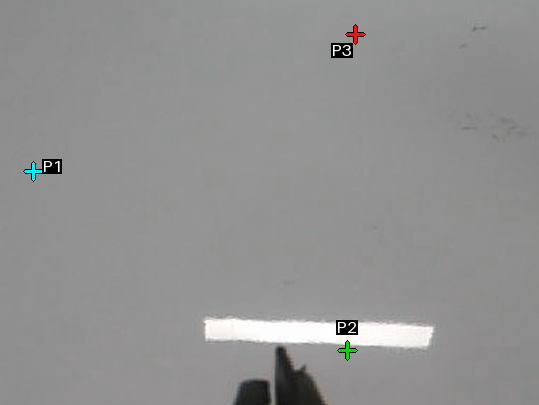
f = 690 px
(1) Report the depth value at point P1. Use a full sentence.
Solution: From where the picture was taken, point P1 is about 35.1 centimetres away.
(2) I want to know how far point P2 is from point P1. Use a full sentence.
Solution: In the real scene, point P2 and point P1 are separated by 17.9 centimetres, point to point.
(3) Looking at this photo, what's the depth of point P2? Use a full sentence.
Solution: The image puts point P2 at a depth of 32.8 centimetres.
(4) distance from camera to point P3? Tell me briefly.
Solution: Measured from the camera, point P3 is 36.5 centimetres away.
